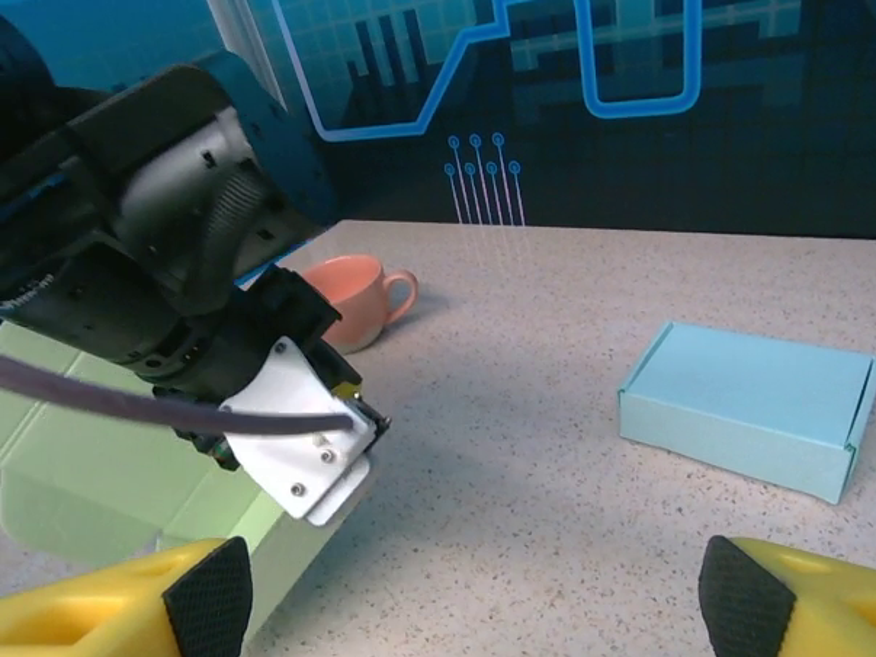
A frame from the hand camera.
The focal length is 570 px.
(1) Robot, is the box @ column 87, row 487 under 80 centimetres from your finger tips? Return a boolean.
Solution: True
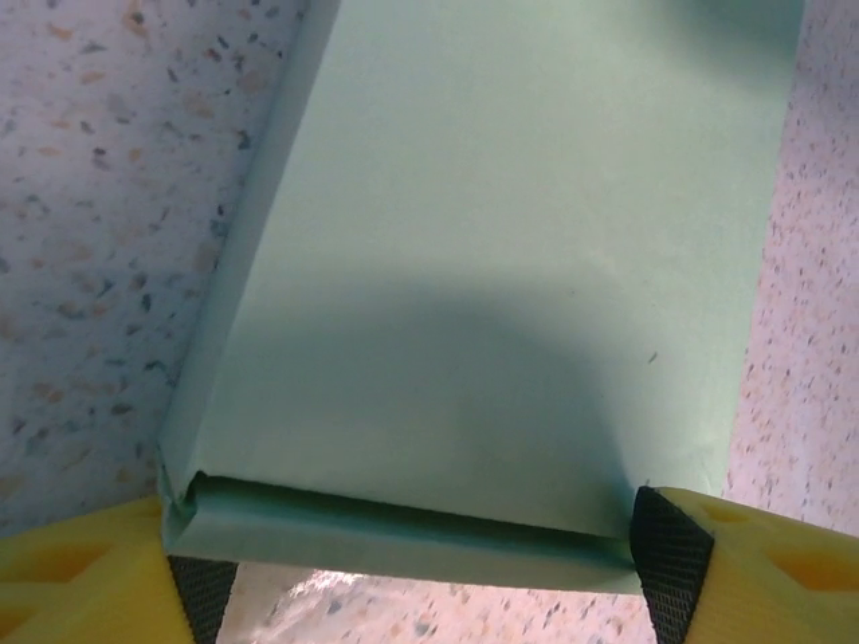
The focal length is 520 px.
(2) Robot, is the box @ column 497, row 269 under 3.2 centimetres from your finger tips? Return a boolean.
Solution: False
